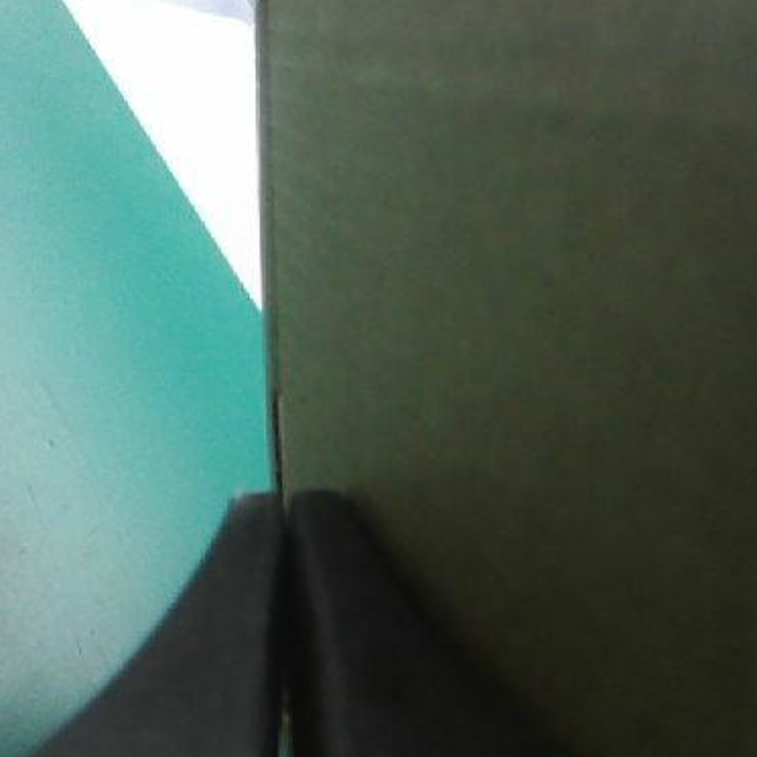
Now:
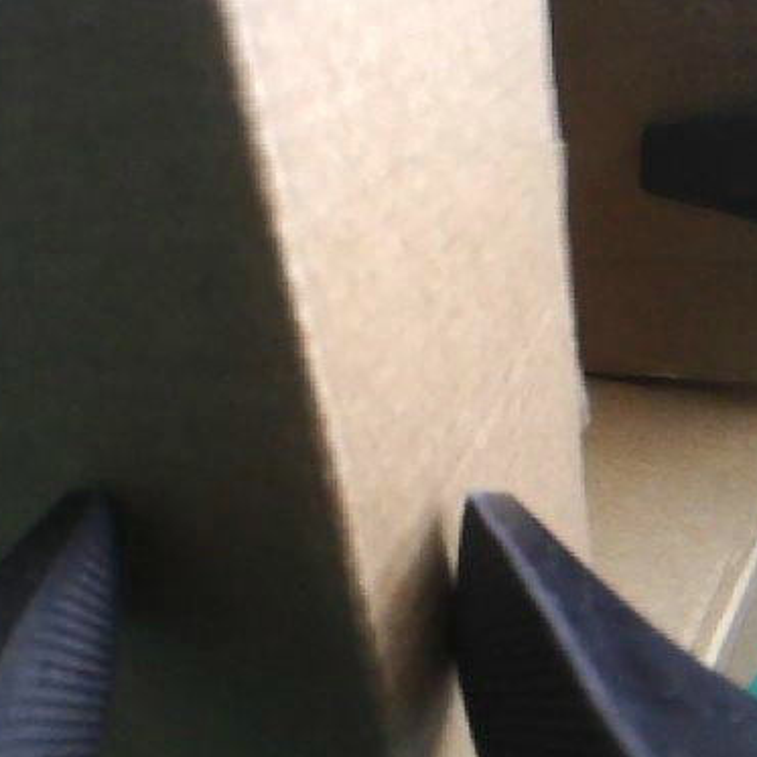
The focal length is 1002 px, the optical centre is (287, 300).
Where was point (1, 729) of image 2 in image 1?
on the gripper
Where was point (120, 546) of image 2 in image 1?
on the gripper
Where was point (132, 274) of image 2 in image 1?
moved
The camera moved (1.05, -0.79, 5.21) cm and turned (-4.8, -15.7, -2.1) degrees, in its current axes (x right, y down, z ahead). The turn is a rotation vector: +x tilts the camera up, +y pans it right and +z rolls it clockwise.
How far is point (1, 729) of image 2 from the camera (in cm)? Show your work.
Same point in image 1: it moves with the camera, so can't triangulate
Estimated depth ≈ 7.5 cm
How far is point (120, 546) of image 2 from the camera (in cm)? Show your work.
Same point in image 1: it moves with the camera, so can't triangulate
Estimated depth ≈ 11.5 cm
